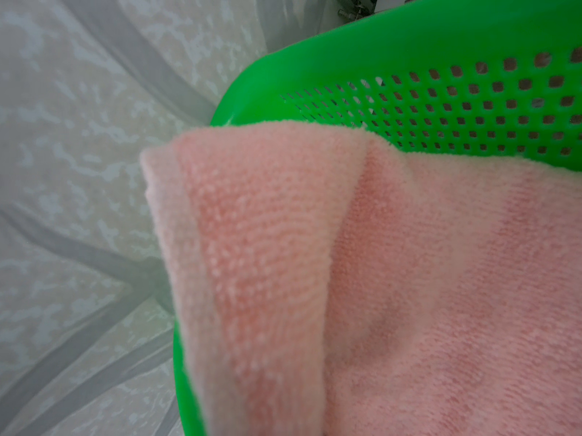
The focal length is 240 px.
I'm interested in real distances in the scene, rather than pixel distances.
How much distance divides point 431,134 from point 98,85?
0.626 ft

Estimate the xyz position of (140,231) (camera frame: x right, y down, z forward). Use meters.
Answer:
(-0.118, 0.010, 0.184)

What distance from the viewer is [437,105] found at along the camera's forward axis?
0.109 meters

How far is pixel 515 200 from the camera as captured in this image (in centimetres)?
10.2

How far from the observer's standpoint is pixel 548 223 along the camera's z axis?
3.88 inches

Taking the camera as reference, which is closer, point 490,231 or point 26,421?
point 490,231

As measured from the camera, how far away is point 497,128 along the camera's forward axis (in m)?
0.105

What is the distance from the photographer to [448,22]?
8.2 cm

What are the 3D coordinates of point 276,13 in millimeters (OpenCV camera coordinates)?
(-13, -161, 206)

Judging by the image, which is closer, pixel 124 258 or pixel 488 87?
pixel 488 87

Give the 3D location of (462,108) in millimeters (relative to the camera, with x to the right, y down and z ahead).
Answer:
(70, -42, 105)

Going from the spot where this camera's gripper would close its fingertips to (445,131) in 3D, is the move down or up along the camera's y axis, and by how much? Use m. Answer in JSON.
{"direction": "up", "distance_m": 0.088}

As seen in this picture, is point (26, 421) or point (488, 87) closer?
point (488, 87)

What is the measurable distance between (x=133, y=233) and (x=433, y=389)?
0.662 ft

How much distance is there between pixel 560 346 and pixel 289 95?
159mm

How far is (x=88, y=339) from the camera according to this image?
0.182m

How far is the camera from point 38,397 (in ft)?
0.557

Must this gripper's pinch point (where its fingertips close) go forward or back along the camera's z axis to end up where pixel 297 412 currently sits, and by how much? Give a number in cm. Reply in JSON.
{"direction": "back", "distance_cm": 3.7}

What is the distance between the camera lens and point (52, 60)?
126 millimetres

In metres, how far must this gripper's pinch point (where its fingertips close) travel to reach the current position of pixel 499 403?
0.086

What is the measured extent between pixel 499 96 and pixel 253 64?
0.414ft

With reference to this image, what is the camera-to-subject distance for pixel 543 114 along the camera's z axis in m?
0.093

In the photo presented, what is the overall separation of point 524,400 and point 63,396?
0.937 ft

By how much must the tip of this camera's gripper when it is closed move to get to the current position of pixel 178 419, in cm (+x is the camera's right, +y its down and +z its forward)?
(-12.1, 16.4, 17.7)

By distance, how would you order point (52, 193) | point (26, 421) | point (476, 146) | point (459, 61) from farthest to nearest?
point (26, 421) → point (52, 193) → point (476, 146) → point (459, 61)

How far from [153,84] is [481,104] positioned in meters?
0.184

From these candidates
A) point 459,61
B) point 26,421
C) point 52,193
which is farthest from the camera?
point 26,421
